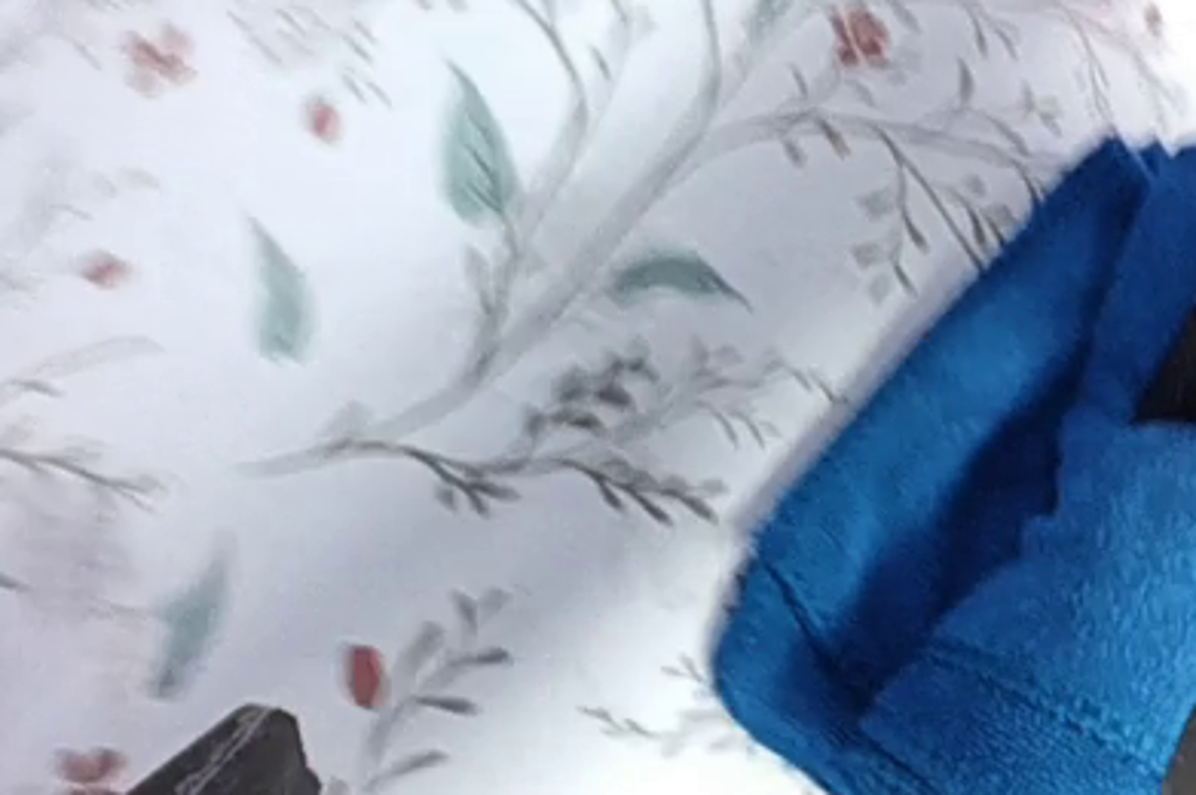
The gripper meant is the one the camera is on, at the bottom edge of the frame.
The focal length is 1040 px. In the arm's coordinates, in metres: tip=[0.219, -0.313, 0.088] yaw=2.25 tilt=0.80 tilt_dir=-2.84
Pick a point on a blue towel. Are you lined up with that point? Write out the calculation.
Blue towel: pixel (995, 600)
Where the gripper would land if lowered straight down: (571, 678)
Offset right in the picture ≈ 0.063 m
Offset up in the picture ≈ 0.013 m
Picture right, in the arm's axes = (cos(yaw), sin(yaw)) = (cos(2.25), sin(2.25)) = (-0.628, 0.778)
Picture up, in the arm's axes = (-sin(yaw), cos(yaw)) = (-0.778, -0.628)
Move = offset right * picture right + offset up * picture up = 0.063 * (-0.628, 0.778) + 0.013 * (-0.778, -0.628) = (-0.050, 0.041) m
Target = tip + move = (0.219, -0.313) + (-0.050, 0.041) = (0.169, -0.272) m
Distance to move = sqrt((-0.050)^2 + 0.041^2) = 0.065 m
Lined up (within 0.02 m)? 0.065 >= 0.02, so no
